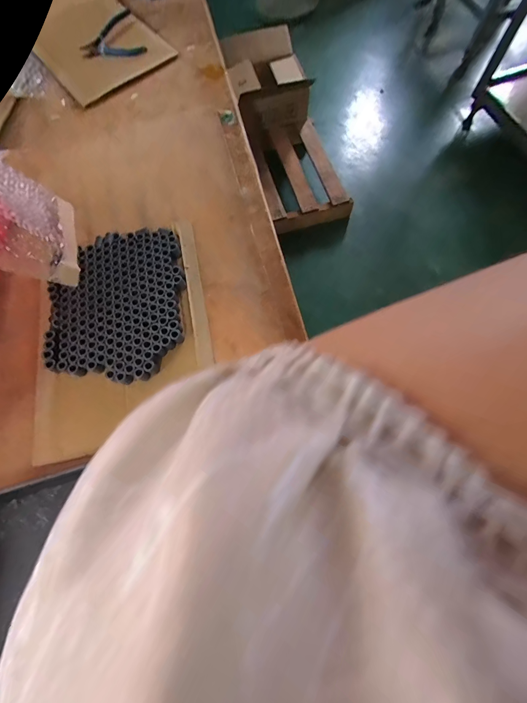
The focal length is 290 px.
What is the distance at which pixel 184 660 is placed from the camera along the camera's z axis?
1.95 inches

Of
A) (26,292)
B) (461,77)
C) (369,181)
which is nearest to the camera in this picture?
(26,292)

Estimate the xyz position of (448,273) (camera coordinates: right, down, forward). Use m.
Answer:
(0.871, -0.364, 1.379)

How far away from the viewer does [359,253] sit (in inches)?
55.93

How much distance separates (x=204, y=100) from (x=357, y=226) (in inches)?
37.21

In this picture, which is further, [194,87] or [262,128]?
[262,128]

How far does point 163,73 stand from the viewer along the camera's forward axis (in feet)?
2.118

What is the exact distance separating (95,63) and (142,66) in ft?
0.332

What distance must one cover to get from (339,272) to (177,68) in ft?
3.379

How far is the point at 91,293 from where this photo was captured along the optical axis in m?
0.413

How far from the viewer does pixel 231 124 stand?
0.582 metres

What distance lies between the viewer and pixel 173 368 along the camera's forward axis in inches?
15.17

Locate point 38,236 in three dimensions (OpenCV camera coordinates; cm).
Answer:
(-29.4, -15.0, 38.4)

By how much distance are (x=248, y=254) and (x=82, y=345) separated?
26.7 centimetres

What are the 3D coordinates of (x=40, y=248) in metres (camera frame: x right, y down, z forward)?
(-0.293, -0.134, 0.385)

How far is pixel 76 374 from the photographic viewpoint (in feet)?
1.245

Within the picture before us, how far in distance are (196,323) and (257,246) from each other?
159 mm

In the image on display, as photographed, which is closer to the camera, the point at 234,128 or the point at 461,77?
the point at 234,128

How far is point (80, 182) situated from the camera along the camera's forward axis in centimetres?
49.9

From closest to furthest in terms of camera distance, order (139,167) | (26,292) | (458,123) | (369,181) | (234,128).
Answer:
(26,292) → (139,167) → (234,128) → (369,181) → (458,123)

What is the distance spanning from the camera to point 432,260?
4.430 ft

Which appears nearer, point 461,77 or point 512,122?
point 512,122

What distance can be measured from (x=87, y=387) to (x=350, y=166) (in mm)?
1723
